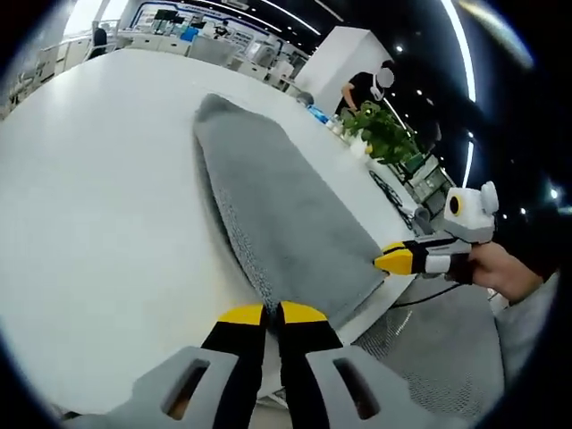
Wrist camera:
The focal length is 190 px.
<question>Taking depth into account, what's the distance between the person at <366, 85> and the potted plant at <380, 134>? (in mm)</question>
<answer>My estimate is 1102 mm.</answer>
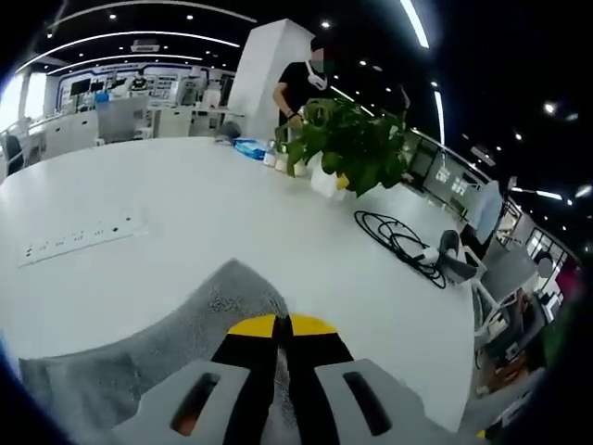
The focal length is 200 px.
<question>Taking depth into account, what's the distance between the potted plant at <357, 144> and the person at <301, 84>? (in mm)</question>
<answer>My estimate is 1053 mm.</answer>
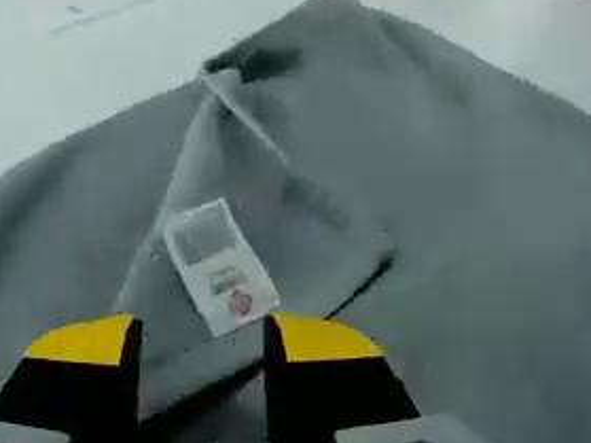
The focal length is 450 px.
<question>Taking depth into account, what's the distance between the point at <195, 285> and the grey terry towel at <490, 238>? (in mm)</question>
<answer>My estimate is 148 mm.</answer>
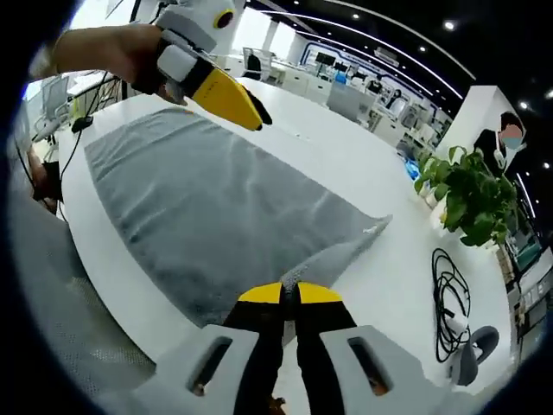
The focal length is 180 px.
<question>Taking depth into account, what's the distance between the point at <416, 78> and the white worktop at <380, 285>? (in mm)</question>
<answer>My estimate is 6533 mm.</answer>
